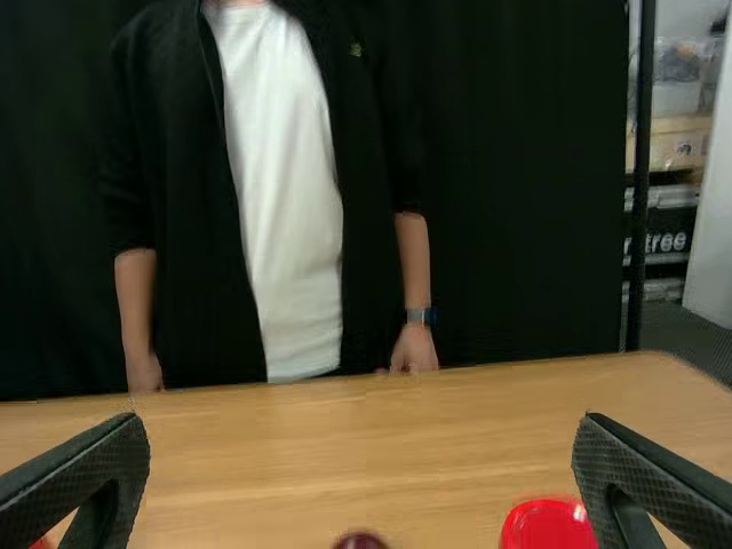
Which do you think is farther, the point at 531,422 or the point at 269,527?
the point at 531,422

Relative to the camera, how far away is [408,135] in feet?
2.307

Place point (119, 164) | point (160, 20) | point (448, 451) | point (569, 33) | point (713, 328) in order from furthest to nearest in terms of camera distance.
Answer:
point (713, 328)
point (569, 33)
point (119, 164)
point (160, 20)
point (448, 451)

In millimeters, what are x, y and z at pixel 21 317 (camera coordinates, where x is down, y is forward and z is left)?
(74, 791, 608)

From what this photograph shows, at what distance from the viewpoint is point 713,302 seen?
196.2 centimetres

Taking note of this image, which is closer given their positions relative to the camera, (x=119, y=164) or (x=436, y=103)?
(x=119, y=164)

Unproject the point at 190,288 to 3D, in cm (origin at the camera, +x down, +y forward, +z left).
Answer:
(1.8, 65.1, 24.7)

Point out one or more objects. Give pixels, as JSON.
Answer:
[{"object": "small dark red ball", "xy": [363, 540]}]

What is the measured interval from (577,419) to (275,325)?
426 millimetres

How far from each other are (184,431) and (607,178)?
2.818 feet

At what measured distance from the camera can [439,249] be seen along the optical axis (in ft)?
2.833

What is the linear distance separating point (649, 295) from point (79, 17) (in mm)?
2369

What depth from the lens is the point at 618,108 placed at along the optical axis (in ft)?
2.719

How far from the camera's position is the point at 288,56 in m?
0.597

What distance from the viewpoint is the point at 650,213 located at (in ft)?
6.794

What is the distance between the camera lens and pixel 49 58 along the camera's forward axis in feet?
2.385

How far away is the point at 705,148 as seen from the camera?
1995mm

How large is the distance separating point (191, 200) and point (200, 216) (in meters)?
0.025
